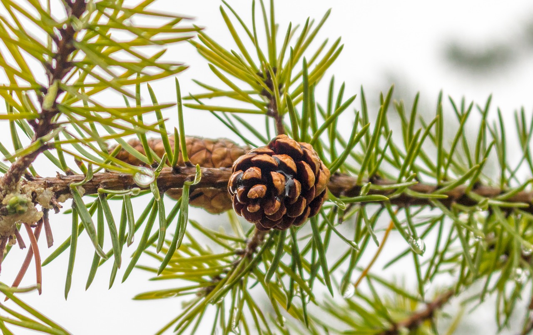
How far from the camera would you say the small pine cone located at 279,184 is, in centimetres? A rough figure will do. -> 20 cm
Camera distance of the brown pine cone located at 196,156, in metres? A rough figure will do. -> 0.24 m
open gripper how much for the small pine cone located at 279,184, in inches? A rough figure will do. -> 1 in
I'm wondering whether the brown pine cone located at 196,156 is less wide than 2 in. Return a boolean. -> true
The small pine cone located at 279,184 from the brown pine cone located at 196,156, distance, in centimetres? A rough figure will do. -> 5 cm
